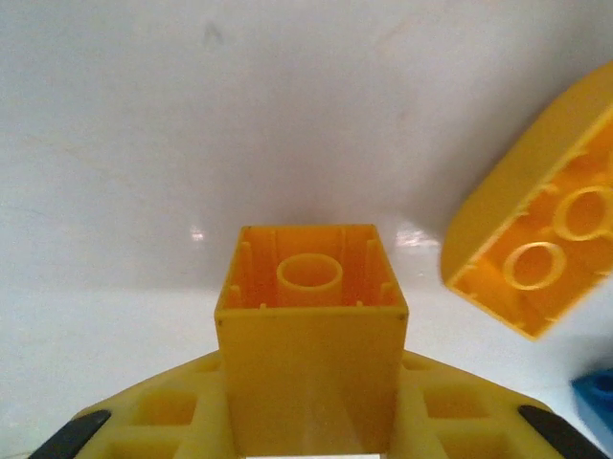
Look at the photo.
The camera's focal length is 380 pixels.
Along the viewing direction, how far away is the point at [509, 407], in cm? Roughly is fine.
I'd estimate 6 cm.
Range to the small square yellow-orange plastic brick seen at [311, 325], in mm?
The camera is 63 mm from the small square yellow-orange plastic brick seen at [311, 325].
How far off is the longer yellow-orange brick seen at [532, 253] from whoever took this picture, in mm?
Roughly 90 mm from the viewpoint.
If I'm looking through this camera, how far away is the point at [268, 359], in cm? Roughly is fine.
The point at [268, 359] sits about 7 cm away.
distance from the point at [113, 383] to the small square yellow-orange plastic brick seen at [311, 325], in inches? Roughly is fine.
Just about 4 in.
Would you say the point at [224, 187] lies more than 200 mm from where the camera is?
no
